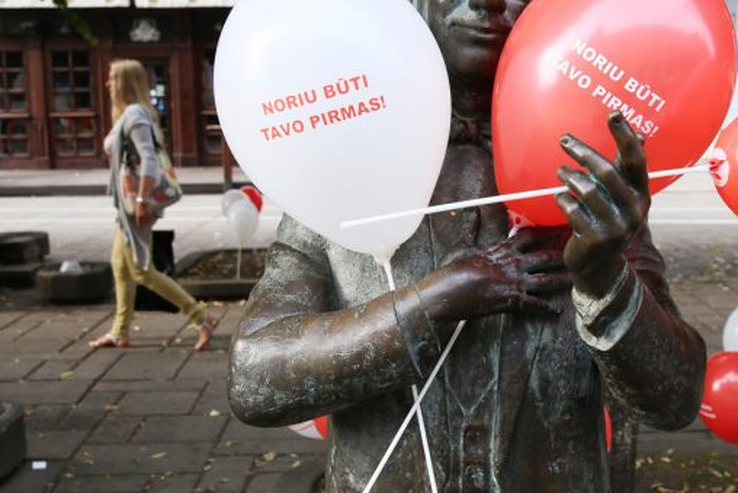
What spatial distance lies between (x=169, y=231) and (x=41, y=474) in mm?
4001

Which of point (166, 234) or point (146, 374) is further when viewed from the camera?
point (166, 234)

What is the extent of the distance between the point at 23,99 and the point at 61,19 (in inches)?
75.0

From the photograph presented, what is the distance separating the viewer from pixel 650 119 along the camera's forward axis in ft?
4.71

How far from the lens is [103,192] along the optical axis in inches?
730

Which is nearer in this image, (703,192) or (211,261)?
(211,261)

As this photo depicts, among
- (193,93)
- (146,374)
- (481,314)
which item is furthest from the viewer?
(193,93)

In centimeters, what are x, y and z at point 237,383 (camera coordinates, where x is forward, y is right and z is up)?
(155, -20, -21)

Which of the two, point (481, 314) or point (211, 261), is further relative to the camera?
point (211, 261)

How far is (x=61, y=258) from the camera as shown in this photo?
1157 cm

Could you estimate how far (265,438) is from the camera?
581 centimetres

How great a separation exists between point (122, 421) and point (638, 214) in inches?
210

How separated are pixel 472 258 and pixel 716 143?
0.48 metres

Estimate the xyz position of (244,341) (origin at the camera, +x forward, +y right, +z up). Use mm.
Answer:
(1558, -185, -143)

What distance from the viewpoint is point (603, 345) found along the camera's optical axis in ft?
4.46

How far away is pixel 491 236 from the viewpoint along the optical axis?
1633mm

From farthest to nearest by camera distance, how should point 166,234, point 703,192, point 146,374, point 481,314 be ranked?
point 703,192, point 166,234, point 146,374, point 481,314

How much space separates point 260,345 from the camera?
1529mm

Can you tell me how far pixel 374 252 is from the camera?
5.03ft

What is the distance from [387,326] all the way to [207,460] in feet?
14.1

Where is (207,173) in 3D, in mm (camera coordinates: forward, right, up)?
(20763, -3217, 1457)

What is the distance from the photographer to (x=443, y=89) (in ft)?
4.98

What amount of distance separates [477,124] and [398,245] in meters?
0.29
